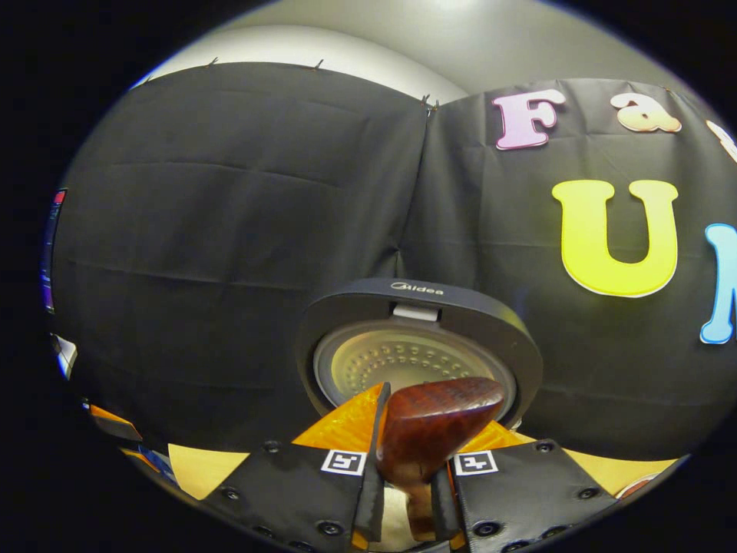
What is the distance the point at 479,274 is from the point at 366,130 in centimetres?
77.7

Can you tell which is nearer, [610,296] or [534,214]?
[610,296]

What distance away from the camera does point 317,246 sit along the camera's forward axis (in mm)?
849

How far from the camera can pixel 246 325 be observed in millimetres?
780

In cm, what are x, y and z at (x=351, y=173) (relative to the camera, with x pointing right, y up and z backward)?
(-7.5, 43.4, -85.0)

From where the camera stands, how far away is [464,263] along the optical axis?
66.9 centimetres

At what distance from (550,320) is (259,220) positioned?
2.958ft

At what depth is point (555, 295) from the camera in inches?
16.97

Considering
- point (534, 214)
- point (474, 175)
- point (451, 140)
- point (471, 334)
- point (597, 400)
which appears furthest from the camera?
point (451, 140)

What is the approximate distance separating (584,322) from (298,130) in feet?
3.587

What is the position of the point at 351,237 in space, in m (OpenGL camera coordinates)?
(-0.062, 0.158, -0.878)

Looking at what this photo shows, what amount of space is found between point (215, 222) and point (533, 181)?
3.180ft

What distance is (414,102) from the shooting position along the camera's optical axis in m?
0.909

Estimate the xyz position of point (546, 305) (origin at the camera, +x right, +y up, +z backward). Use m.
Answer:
(0.399, -0.073, -0.447)

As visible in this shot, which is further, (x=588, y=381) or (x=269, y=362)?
(x=269, y=362)

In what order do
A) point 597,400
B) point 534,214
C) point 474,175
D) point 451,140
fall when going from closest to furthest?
1. point 597,400
2. point 534,214
3. point 474,175
4. point 451,140

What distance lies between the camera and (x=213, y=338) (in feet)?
2.404

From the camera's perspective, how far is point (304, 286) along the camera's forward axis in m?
0.851

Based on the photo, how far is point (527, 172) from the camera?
1.670 feet

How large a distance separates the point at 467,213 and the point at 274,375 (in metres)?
0.948

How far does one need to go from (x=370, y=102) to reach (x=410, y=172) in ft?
1.435

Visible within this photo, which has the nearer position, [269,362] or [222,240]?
[222,240]

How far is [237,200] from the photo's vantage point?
709mm
